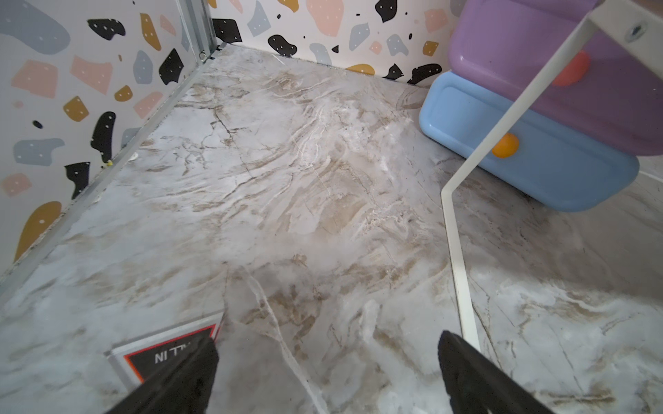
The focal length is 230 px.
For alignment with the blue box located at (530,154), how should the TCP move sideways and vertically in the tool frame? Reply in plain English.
The planar move that aligns the end effector with the blue box located at (530,154) is 21.0 centimetres right and 3.2 centimetres up.
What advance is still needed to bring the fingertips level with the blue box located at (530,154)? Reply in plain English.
The axial distance from the jaws to the blue box located at (530,154) is 17.8 centimetres.
